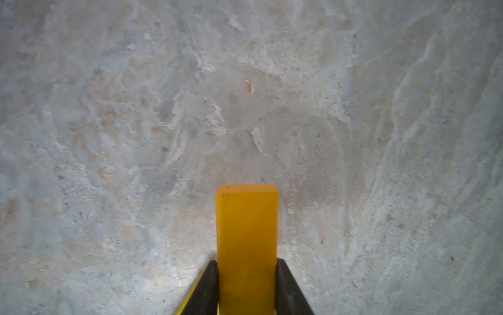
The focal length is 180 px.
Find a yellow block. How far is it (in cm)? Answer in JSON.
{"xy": [247, 204], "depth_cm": 8.0}
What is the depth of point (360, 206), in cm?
16.2
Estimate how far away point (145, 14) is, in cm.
15.1
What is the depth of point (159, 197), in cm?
15.3
